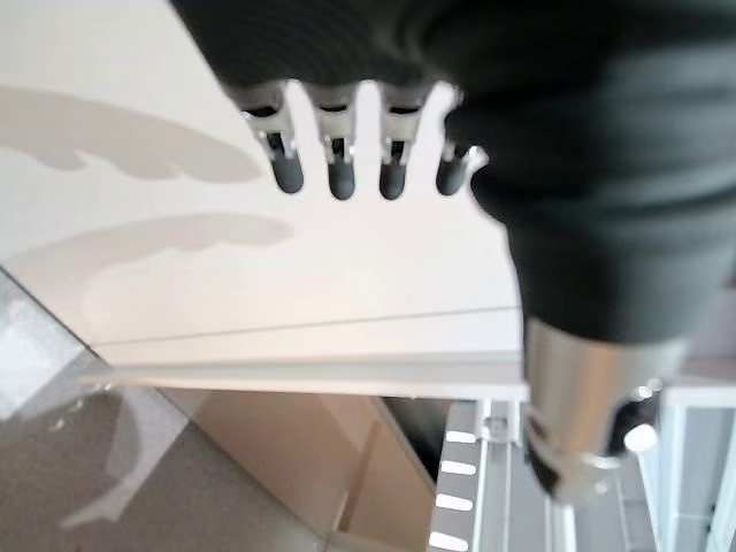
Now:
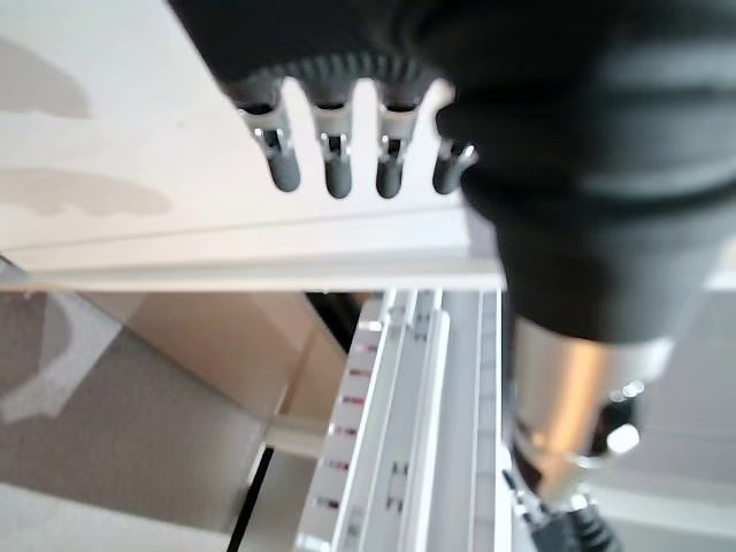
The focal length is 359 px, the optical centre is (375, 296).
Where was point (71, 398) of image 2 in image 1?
[132, 500]
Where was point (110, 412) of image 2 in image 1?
[167, 518]
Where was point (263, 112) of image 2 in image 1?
on the gripper
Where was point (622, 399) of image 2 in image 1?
on the gripper
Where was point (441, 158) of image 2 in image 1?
on the gripper
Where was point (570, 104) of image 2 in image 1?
on the gripper
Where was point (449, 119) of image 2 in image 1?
on the gripper
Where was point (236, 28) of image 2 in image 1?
on the gripper
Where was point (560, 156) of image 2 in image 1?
on the gripper
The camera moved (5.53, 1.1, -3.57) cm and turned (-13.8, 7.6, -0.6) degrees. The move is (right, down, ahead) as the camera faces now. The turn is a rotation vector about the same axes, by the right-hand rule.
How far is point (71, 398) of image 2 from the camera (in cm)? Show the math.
In image 1: (132, 500)
Lens distortion: small
Without the rotation = (132, 500) rotated by (13.8, -7.6, 0.6) degrees = (84, 409)
Disparity in x = 84 - 71 = 13 px
Pixels from centre = 84 - 375 = -291 px
Depth = (focal length * move right - pixels from centre * move ahead) / disparity = (359 * 5.53 - (-291) * (-3.57)) / 13 = (1985.27 - 1038.87) / 13 = 946.4 / 13 = 72.8 cm
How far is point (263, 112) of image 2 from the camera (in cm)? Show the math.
In image 1: it moves with the camera, so can't triangulate
Depth: about 12.2 cm
